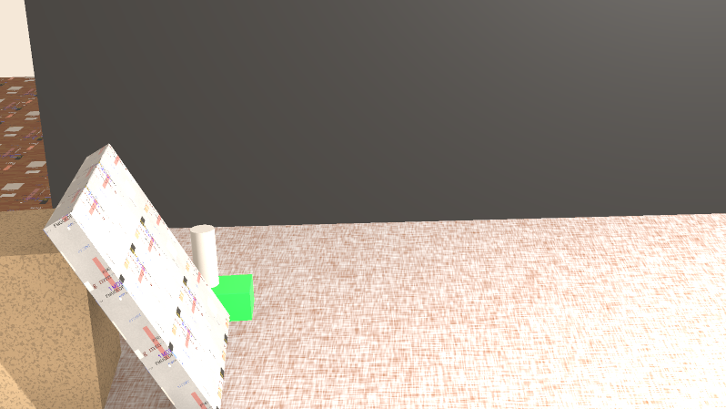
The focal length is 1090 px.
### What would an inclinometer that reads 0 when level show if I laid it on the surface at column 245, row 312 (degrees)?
90 degrees.

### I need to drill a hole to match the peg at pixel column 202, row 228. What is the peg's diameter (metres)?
0.02 meters.

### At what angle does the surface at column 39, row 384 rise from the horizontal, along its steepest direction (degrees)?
90 degrees.

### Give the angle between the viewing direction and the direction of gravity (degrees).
71 degrees.

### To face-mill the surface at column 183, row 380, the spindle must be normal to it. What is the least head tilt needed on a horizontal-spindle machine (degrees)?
0 degrees.

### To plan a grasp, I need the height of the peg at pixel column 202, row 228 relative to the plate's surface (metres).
0.05 meters.

